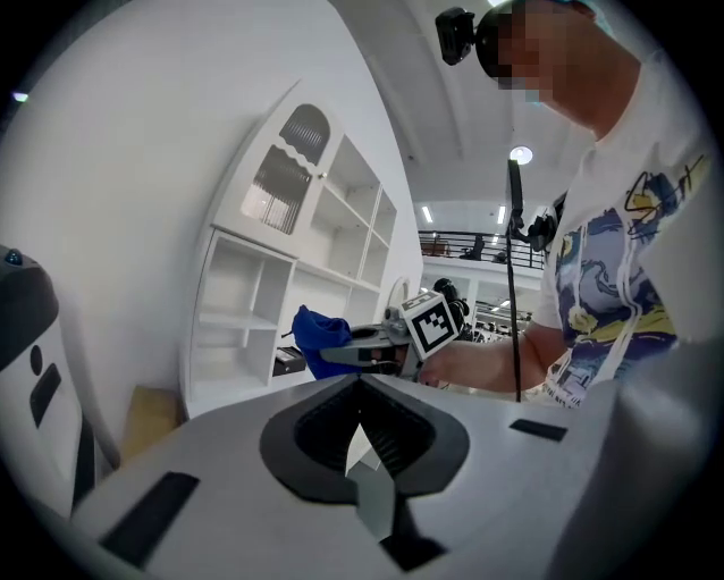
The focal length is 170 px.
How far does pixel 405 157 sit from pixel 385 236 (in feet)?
14.381

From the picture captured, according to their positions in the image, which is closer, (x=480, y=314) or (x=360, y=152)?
(x=360, y=152)

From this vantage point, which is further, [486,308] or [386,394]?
[486,308]

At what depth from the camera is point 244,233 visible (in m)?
0.398

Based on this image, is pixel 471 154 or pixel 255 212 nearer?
pixel 255 212

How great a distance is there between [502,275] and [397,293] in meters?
3.440

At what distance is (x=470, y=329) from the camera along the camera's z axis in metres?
1.420

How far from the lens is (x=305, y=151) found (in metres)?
0.487

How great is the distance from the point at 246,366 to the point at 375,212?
3.318 ft

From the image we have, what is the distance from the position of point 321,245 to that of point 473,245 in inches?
187.95

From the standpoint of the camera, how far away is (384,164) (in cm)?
133.9

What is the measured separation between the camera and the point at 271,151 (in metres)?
0.396

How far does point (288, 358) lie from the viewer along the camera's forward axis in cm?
70.9

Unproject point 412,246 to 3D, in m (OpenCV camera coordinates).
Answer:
(0.683, -0.585, 2.230)

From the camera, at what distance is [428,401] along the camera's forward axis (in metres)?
0.069

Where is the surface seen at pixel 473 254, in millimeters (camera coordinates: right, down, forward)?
(3029, -957, 4129)

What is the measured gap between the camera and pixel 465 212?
4.444m

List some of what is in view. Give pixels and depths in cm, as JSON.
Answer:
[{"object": "cloth", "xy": [317, 335], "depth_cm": 19.9}]
